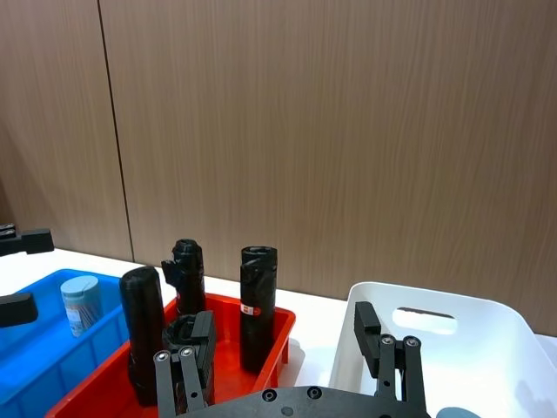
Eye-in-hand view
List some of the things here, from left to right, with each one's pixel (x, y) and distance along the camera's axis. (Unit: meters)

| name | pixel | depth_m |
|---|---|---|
| blue plastic bin | [41, 361] | 0.463 |
| light blue lid | [77, 286] | 0.486 |
| white cylindrical container | [81, 295] | 0.480 |
| red plastic bin | [108, 393] | 0.366 |
| black wrapped bottle | [141, 298] | 0.356 |
| black wrapped bottle | [184, 273] | 0.441 |
| black wrapped bottle | [258, 266] | 0.412 |
| white plastic bin | [481, 357] | 0.422 |

